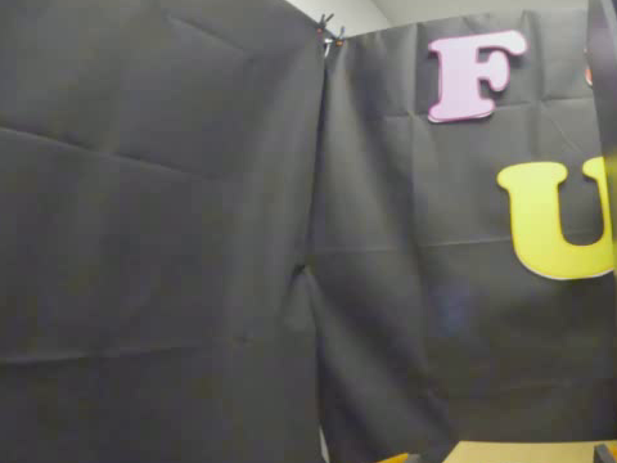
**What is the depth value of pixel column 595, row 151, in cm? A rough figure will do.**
Pixel column 595, row 151 sits about 82 cm away.

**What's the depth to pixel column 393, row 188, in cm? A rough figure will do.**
Around 109 cm.

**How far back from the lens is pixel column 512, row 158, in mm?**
937 mm from the camera.

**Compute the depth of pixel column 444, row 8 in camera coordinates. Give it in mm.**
It's roughly 2491 mm from the lens.

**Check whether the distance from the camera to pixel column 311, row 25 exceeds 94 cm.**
yes

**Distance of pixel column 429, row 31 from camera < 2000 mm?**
yes

